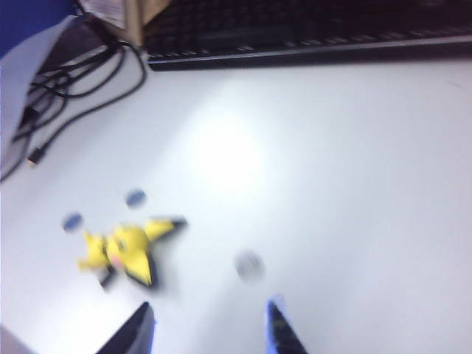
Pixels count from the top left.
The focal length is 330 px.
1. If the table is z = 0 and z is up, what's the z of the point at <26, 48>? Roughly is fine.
52 millimetres
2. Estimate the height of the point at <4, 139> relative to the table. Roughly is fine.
24 millimetres
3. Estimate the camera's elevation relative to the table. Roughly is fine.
222 millimetres
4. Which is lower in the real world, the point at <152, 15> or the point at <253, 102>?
The point at <253, 102>
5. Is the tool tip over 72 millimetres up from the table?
Yep
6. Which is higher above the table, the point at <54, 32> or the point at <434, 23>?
The point at <54, 32>
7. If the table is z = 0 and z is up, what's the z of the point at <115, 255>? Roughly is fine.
24 millimetres
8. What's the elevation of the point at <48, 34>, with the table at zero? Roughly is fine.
53 millimetres
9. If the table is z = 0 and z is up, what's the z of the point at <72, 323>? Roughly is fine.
0 millimetres
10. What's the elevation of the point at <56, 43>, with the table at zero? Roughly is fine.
40 millimetres
